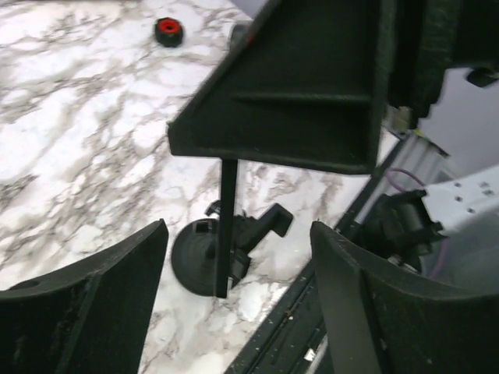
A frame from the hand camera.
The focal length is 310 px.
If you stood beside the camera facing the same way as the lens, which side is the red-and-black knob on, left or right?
left
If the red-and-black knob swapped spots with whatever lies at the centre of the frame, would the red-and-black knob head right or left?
right
